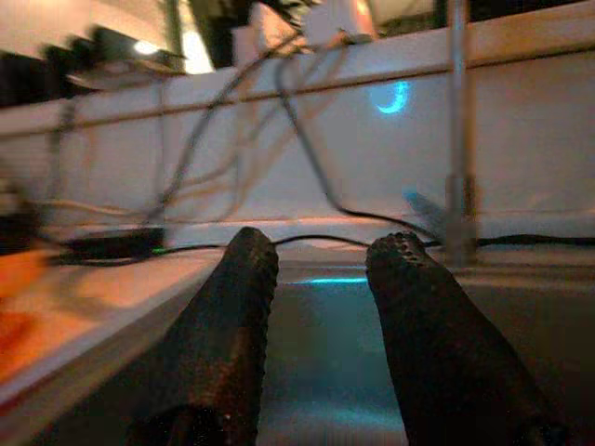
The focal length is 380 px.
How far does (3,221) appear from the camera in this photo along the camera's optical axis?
571 mm

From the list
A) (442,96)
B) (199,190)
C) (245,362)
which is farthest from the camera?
(199,190)

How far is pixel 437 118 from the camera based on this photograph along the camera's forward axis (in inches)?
15.33

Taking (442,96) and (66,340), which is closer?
(66,340)

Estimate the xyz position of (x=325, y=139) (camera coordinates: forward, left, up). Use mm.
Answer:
(445, -34, 93)

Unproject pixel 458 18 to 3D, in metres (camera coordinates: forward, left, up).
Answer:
(0.328, -0.142, 0.176)

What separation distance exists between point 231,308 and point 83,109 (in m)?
0.59

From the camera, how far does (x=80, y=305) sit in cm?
34.8

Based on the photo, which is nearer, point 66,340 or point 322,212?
point 66,340

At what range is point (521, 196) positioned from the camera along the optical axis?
404mm

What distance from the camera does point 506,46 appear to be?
0.34 metres

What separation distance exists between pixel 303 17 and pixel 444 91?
17.0cm

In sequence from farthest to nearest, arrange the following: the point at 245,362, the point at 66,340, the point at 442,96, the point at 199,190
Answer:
the point at 199,190 > the point at 442,96 > the point at 66,340 > the point at 245,362

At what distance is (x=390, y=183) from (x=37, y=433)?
37.1 cm

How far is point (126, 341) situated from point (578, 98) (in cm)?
45.5

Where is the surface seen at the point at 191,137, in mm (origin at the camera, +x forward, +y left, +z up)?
(499, 141, 107)

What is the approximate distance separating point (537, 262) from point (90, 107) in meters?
0.60

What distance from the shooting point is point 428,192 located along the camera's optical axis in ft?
1.36

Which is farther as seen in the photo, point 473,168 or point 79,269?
point 79,269

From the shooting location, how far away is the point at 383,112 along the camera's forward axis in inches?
16.22

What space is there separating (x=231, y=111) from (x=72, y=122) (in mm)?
272

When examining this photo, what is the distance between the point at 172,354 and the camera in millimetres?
62

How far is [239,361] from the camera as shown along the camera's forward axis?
0.06m
